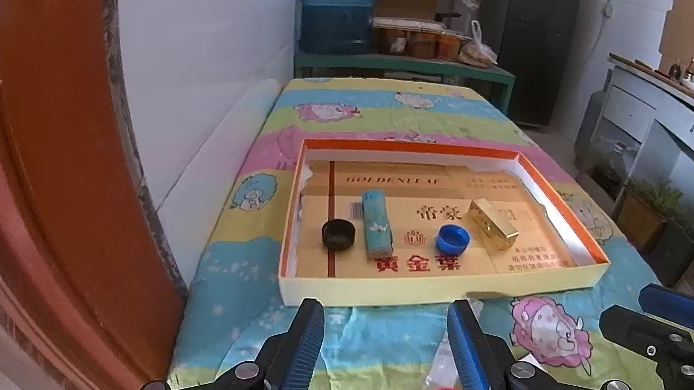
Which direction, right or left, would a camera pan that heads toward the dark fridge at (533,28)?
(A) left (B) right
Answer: (B)
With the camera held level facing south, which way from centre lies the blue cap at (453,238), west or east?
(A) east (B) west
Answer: (B)
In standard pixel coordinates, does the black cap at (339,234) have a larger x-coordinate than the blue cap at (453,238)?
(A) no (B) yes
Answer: (A)
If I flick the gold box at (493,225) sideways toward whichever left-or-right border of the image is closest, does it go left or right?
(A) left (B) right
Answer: (B)
